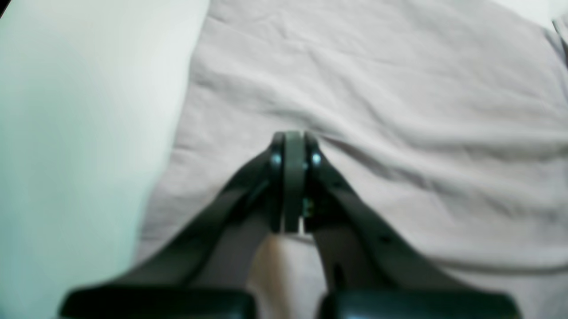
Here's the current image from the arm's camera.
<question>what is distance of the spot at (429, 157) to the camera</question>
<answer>20.0 centimeters</answer>
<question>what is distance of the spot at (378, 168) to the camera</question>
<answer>19.5 centimeters</answer>
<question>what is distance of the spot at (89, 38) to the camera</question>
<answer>19.3 centimeters</answer>
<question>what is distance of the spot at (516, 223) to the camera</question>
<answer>19.4 centimeters</answer>
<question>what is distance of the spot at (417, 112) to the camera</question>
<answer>21.1 centimeters</answer>
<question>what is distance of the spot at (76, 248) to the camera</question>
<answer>16.0 centimeters</answer>
